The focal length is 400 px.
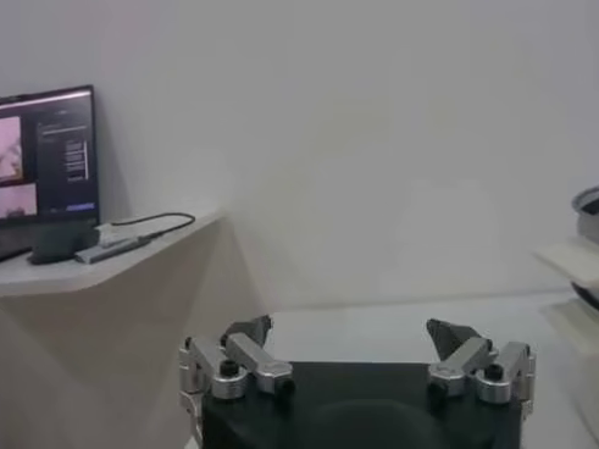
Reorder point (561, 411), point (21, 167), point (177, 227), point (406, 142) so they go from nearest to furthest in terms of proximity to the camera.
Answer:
point (561, 411) < point (177, 227) < point (406, 142) < point (21, 167)

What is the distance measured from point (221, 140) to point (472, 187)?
44.0 centimetres

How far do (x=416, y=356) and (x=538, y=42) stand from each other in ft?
1.65

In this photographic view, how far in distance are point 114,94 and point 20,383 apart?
0.70 metres

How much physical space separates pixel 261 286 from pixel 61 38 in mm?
580

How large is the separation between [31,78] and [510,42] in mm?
852

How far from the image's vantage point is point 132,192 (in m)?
0.79

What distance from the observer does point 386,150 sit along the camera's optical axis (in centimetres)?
66.1

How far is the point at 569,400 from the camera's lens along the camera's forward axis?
400 mm

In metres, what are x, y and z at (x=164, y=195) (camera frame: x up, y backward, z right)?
(0.053, -0.776, -0.251)

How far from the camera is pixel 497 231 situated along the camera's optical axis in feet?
2.10

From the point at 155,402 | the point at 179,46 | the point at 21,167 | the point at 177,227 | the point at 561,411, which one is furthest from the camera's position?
the point at 155,402

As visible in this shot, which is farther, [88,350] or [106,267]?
[88,350]

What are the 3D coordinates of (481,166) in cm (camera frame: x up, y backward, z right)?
(9.4, -62.8, 29.6)

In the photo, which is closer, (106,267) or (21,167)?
(106,267)

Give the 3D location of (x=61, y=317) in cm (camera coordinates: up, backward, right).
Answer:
(-19.8, -89.3, -50.3)

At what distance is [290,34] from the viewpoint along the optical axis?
26.15 inches

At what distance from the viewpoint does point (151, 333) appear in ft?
2.77

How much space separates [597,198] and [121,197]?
30.10 inches

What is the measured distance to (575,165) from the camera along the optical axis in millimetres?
592

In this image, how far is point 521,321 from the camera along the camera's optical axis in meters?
0.56

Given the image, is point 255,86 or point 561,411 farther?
point 255,86

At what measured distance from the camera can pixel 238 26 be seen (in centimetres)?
68.2
